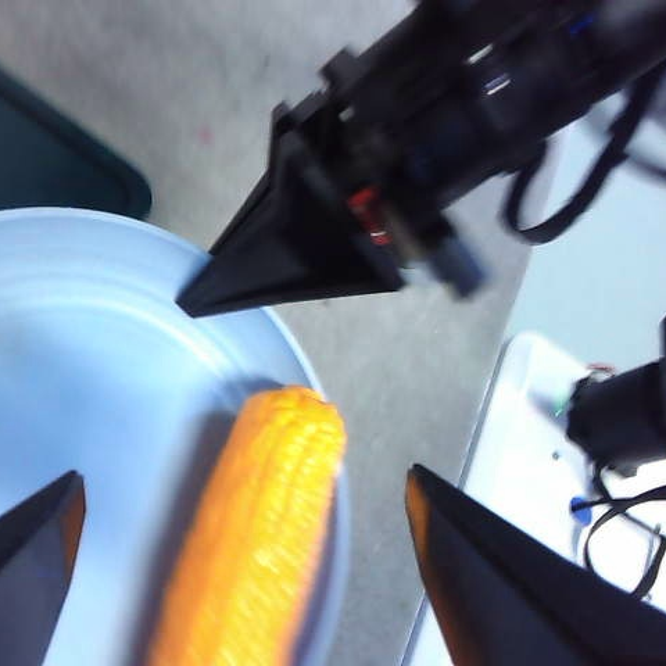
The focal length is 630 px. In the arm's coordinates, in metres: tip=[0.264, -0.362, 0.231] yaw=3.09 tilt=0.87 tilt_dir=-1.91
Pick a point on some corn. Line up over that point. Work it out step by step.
Corn: at (242, 582)
Where the gripper would land: (138, 566)
Gap right in the image ≈ 0.030 m
Gap up in the image ≈ -0.008 m
Image right, in the arm's axes = (cos(yaw), sin(yaw)) = (cos(3.09), sin(3.09)) = (-0.999, 0.052)
Image up, in the arm's axes = (-sin(yaw), cos(yaw)) = (-0.052, -0.999)
Move = gap right × image right + gap up × image up = 0.030 × (-0.999, 0.052) + (-0.008) × (-0.052, -0.999) = (-0.030, 0.010) m
New position = tip + move = (0.264, -0.362) + (-0.030, 0.010) = (0.234, -0.352) m
Distance to move = √((-0.030)² + 0.010²) = 0.032 m
Lined up before moving (within 0.02 m)? 0.032 ≥ 0.02, so no
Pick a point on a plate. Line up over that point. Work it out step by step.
Plate: at (10, 350)
Where the gripper would land: (138, 566)
Gap right in the image ≈ -0.056 m
Gap up in the image ≈ 0.070 m
Image right, in the arm's axes = (cos(yaw), sin(yaw)) = (cos(3.09), sin(3.09)) = (-0.999, 0.052)
Image up, in the arm's axes = (-sin(yaw), cos(yaw)) = (-0.052, -0.999)
Move = gap right × image right + gap up × image up = -0.056 × (-0.999, 0.052) + 0.070 × (-0.052, -0.999) = (0.052, -0.073) m
New position = tip + move = (0.264, -0.362) + (0.052, -0.073) = (0.316, -0.435) m
Distance to move = √(0.052² + (-0.073)²) = 0.090 m
Lined up before moving (within 0.02 m)? 0.090 ≥ 0.02, so no
